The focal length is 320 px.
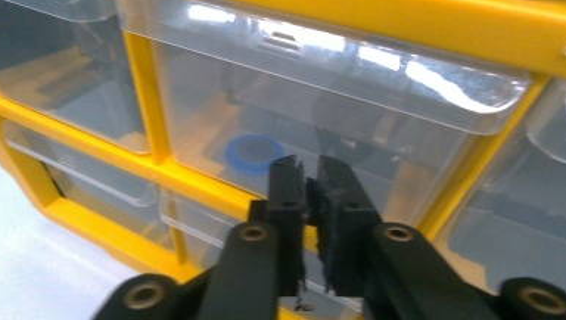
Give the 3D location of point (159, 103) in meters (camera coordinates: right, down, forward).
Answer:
(-0.053, -0.024, 0.136)

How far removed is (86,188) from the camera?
0.22 metres

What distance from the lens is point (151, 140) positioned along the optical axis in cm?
14.6

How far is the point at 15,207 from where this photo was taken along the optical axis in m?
0.27

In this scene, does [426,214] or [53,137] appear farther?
[53,137]

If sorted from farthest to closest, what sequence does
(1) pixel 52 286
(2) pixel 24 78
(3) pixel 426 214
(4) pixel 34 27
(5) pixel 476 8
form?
(1) pixel 52 286
(2) pixel 24 78
(4) pixel 34 27
(3) pixel 426 214
(5) pixel 476 8

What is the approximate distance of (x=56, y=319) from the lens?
20.7cm

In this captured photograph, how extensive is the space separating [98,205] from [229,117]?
165mm

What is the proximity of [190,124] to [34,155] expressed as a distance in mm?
126

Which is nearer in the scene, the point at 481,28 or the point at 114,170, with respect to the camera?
the point at 481,28

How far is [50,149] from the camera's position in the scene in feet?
0.60

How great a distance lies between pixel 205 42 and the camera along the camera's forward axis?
0.10m

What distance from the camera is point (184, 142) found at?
142mm

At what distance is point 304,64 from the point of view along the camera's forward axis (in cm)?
8.7

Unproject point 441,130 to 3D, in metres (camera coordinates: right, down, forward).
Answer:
(0.045, -0.008, 0.092)

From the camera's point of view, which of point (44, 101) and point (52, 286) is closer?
point (44, 101)

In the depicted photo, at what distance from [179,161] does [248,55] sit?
0.258 feet

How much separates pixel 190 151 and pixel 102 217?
0.14m

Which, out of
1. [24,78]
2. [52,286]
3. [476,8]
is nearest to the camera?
[476,8]

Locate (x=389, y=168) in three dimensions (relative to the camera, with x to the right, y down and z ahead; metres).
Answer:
(0.030, 0.003, 0.092)

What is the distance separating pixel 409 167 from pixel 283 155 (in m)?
0.04

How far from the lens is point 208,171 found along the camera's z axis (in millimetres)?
148

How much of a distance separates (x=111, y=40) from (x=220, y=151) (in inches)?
2.39
